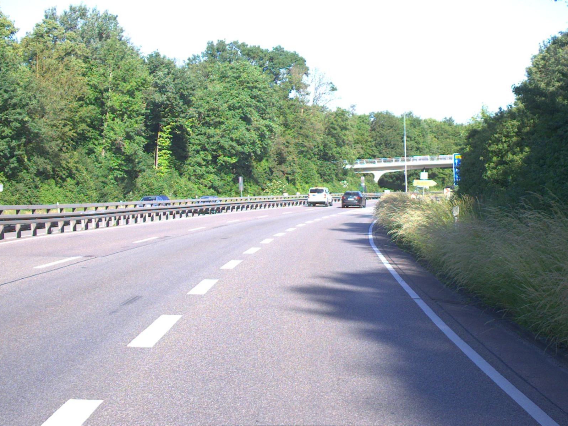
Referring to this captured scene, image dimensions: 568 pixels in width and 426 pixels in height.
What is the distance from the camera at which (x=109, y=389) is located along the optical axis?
9.37 metres

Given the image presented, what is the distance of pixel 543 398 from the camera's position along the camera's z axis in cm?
936

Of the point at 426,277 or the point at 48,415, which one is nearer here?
the point at 48,415

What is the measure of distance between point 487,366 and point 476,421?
8.76ft

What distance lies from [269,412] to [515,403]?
76.2 inches

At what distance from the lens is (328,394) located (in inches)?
364

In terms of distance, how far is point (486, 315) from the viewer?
15.8 metres

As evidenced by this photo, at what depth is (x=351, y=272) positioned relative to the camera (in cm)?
2354

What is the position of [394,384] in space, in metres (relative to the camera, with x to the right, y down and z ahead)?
(0.90, 1.39, 9.94)

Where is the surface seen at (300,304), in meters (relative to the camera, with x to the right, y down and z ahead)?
(0.23, 1.26, 16.75)

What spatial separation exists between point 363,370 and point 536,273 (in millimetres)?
2275

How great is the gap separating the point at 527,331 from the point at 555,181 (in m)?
21.0

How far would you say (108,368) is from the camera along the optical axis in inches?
418

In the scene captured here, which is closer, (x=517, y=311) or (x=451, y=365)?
(x=451, y=365)

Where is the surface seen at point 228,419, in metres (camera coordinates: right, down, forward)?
(-0.38, 1.40, 8.32)

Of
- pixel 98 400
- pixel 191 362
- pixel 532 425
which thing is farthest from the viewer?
pixel 191 362

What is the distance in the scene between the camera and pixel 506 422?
26.9 feet

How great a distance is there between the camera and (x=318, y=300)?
17414mm

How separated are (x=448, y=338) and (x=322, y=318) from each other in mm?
2309

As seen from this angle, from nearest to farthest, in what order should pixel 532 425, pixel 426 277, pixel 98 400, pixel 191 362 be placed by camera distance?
pixel 532 425 → pixel 98 400 → pixel 191 362 → pixel 426 277

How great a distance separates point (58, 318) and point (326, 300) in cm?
435

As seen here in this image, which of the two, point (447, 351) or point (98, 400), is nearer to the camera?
point (98, 400)

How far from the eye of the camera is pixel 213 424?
8127 mm
